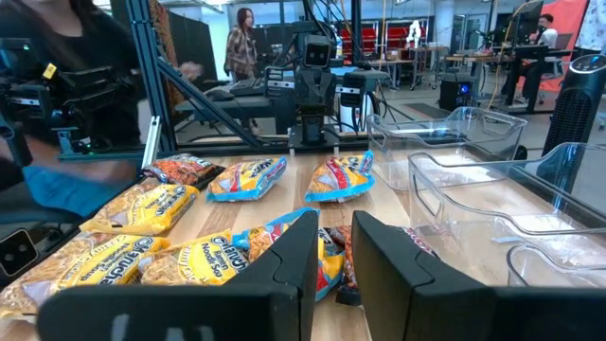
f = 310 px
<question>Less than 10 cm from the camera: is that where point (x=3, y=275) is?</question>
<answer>No</answer>
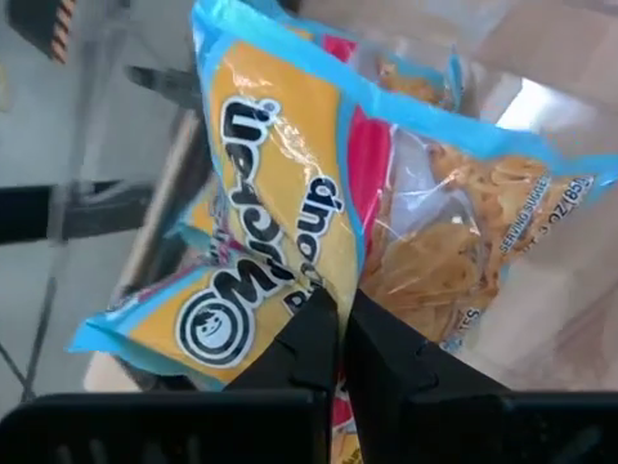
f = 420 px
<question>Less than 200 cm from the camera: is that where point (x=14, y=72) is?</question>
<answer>Yes</answer>
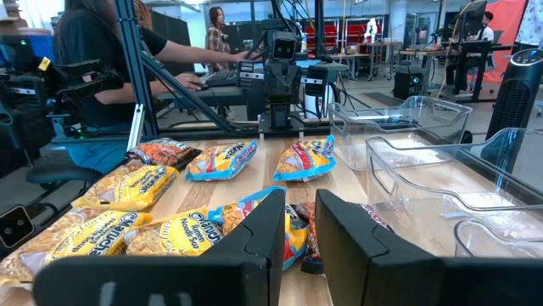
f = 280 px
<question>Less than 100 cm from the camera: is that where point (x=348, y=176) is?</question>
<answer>Yes</answer>
